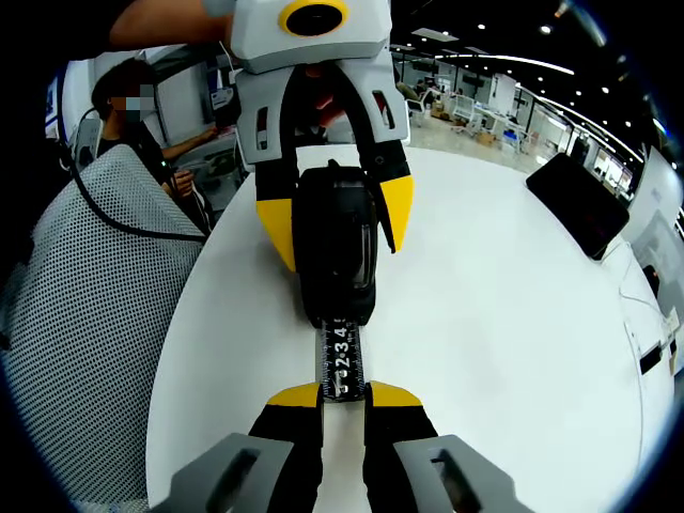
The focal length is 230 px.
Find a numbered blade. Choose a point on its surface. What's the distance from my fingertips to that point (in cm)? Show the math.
Where the fingertips would meet: pixel (350, 375), depth ≈ 12.5 cm
Numbered blade: pixel (343, 382), depth ≈ 11.8 cm
Forward = object depth - fingertip depth = 11.8 - 12.5 = -0.7 cm
Right of the fingertips ≈ -0.4 cm
Down from the fingertips ≈ 0.1 cm
Distance = √(forward² + right² + down²) = √((-0.7)² + (-0.4)² + 0.1²) = 0.8 cm
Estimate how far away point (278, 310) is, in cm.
16.6
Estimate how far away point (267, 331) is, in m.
0.154
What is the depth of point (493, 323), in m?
0.154
